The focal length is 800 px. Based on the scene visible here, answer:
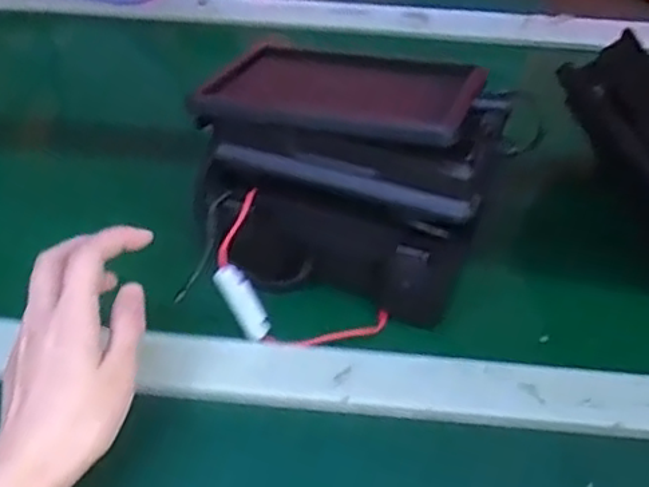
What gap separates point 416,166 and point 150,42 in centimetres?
54.1

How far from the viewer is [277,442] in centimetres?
46.7

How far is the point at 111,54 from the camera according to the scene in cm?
90.7

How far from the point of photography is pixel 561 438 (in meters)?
0.48

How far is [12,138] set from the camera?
90.6 cm

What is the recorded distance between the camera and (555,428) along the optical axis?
486mm

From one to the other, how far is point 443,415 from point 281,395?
101mm

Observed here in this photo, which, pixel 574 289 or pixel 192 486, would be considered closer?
pixel 192 486

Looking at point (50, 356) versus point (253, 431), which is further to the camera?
point (253, 431)

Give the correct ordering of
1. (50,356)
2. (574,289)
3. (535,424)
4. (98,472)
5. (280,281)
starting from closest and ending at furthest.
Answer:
(50,356) → (98,472) → (535,424) → (280,281) → (574,289)

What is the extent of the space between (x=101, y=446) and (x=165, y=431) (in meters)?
0.06

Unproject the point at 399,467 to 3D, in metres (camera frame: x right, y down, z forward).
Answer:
(0.044, 0.132, 0.468)

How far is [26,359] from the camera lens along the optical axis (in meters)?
0.40

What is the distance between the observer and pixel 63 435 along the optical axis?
0.38m

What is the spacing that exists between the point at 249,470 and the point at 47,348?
137 mm

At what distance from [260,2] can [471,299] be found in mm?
381

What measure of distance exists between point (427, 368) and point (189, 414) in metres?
0.15

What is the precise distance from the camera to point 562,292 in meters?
0.64

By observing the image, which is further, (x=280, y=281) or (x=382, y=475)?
(x=280, y=281)

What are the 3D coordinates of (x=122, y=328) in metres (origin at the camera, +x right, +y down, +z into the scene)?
(-0.108, 0.045, 0.424)

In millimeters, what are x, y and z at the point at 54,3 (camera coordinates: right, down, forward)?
(-276, -246, 809)

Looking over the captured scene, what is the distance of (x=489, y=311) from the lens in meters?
0.66

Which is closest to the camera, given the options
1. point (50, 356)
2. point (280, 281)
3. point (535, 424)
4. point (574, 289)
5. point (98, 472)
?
point (50, 356)
